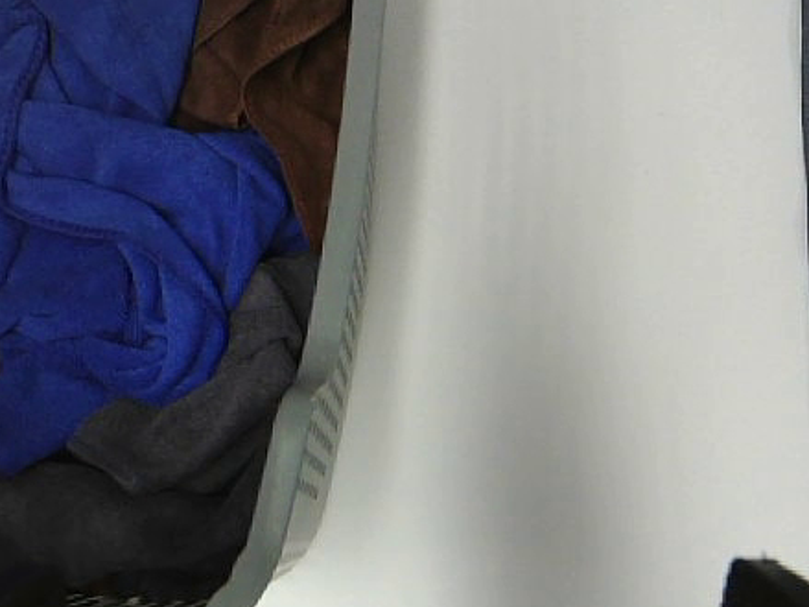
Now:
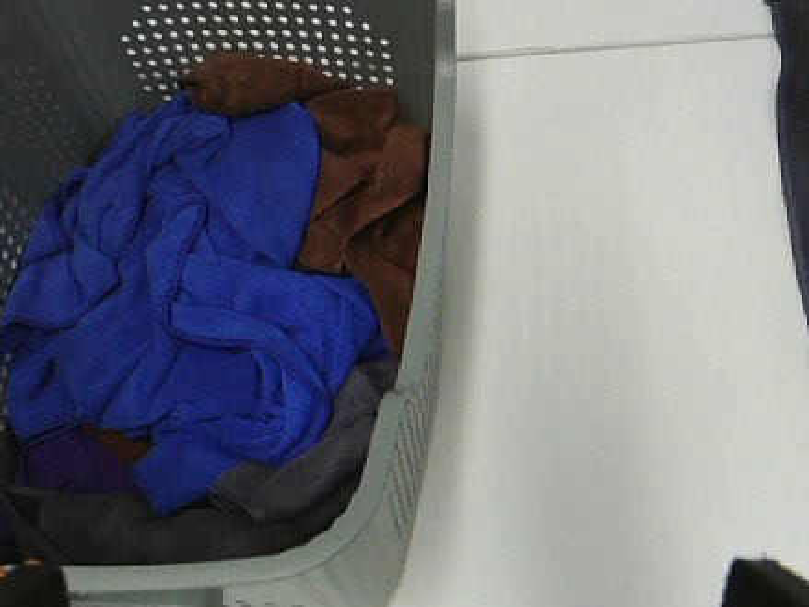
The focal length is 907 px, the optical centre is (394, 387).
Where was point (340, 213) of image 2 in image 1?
[235, 37]
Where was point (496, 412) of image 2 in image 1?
[439, 310]
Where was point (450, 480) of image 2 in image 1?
[381, 397]
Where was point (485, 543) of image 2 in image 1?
[422, 476]
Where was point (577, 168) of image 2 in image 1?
out of view
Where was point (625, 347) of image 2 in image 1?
[600, 227]
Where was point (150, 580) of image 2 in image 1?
out of view
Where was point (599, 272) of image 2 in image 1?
[574, 122]
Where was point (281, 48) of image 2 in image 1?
out of view
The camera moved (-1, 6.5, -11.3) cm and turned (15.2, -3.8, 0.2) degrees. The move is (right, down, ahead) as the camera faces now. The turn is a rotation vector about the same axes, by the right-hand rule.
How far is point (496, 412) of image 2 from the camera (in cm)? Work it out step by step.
In image 1: (439, 310)
Lens distortion: small
Corrected for the turn = (439, 310) rotated by (-15.2, 3.8, -0.2) degrees = (501, 553)
Parallax in y = 553 − 412 = 141 px
Pixels from centre = 553 − 387 = 166 px
Depth = (focal length × move down − pixels from centre × move ahead) / parallax = (907 × 6.5 − 166 × (-11.3)) / 141 = (5895.5 − (-1875.8)) / 141 = 7771.3 / 141 = 55.1 cm
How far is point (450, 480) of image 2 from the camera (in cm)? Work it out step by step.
In image 1: (381, 397)
Lens distortion: small
Corrected for the turn = (381, 397) rotated by (-15.2, 3.8, -0.2) degrees = (443, 644)
Parallax in y = 644 − 480 = 164 px
Pixels from centre = 644 − 387 = 257 px
Depth = (focal length × move down − pixels from centre × move ahead) / parallax = (907 × 6.5 − 257 × (-11.3)) / 164 = (5895.5 − (-2904.1)) / 164 = 8799.6 / 164 = 53.7 cm
